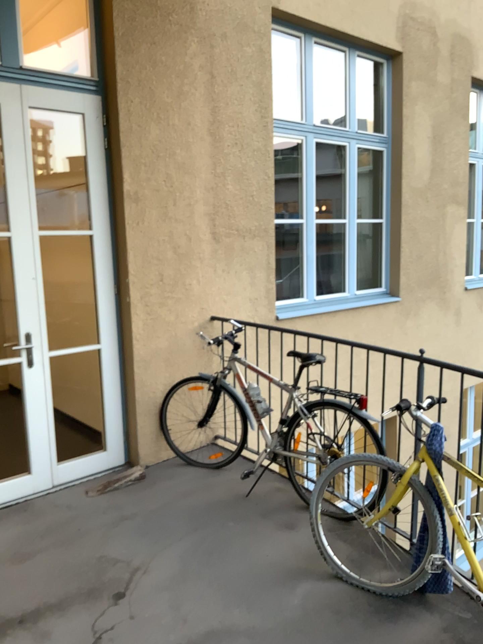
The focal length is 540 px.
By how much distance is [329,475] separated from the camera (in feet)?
8.85

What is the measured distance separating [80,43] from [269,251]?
85.0 inches

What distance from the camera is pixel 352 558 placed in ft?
8.71

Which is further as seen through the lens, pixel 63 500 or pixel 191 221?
pixel 191 221

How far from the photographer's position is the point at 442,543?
2.28m

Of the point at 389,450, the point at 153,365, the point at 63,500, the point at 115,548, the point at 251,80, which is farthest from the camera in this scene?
the point at 251,80

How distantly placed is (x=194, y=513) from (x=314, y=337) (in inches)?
50.1

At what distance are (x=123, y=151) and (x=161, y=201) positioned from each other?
433mm

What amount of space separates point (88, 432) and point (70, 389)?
43 centimetres

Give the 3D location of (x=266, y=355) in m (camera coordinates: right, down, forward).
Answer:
(0.21, 0.32, 4.28)

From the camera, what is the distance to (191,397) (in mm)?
4059

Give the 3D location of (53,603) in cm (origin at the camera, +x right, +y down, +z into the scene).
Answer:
(-85, 130, 244)

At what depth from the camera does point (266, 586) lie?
252cm

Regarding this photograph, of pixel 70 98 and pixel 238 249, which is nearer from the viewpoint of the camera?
pixel 70 98

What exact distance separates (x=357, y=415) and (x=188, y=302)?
5.37 ft

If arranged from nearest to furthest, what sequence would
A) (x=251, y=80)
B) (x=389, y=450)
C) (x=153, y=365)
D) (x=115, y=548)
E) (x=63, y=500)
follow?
(x=389, y=450) < (x=115, y=548) < (x=63, y=500) < (x=153, y=365) < (x=251, y=80)

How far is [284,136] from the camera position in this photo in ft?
15.7

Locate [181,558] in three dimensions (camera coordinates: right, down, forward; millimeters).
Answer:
(-303, 1243, 2756)

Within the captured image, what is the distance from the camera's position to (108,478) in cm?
371

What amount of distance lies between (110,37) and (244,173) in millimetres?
1362

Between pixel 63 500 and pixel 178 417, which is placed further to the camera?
pixel 178 417

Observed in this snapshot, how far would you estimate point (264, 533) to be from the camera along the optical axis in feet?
9.69

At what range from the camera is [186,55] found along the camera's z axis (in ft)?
12.6
